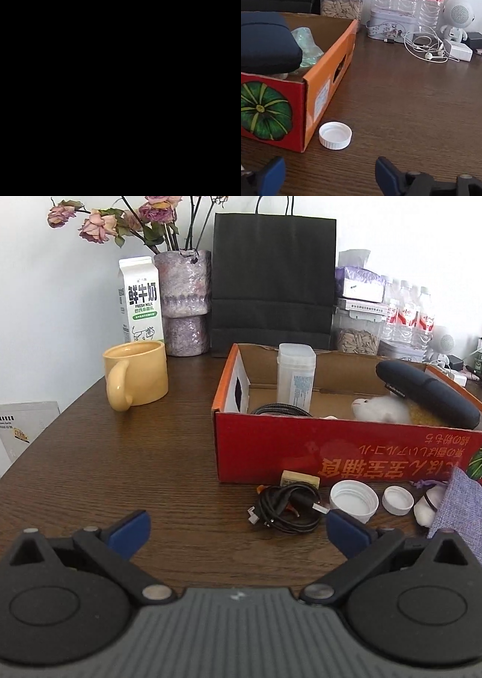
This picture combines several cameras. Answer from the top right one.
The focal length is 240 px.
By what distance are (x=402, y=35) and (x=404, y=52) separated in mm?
68

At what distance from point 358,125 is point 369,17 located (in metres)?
0.349

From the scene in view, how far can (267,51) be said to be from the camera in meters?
0.195

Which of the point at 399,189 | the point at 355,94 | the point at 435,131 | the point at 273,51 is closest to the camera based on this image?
the point at 399,189

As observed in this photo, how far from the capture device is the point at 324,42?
380mm

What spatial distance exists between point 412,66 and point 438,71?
0.052 m

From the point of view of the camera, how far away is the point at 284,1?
53.1 cm

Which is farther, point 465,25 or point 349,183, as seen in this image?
point 465,25

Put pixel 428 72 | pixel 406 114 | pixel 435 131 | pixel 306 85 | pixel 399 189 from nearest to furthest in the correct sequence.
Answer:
pixel 399 189, pixel 306 85, pixel 435 131, pixel 406 114, pixel 428 72

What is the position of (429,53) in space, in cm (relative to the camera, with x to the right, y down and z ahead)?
(13.9, -8.8, 45.7)

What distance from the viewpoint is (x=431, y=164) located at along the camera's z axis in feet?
0.696

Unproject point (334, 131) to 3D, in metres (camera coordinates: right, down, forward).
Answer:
(-0.025, 0.032, 0.225)

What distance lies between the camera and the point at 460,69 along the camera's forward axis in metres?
0.454

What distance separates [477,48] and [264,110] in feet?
1.925

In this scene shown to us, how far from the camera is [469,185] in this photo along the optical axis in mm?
82

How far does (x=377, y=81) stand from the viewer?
1.131 feet

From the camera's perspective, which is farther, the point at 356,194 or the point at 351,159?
the point at 351,159

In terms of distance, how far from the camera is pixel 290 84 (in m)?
0.163

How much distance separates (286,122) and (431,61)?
348 mm

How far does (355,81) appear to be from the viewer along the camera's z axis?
13.22 inches

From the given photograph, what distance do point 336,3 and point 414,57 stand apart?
0.221m

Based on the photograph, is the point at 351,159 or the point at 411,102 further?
the point at 411,102

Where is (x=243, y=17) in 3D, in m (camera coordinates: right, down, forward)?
(-0.140, -0.100, 0.249)
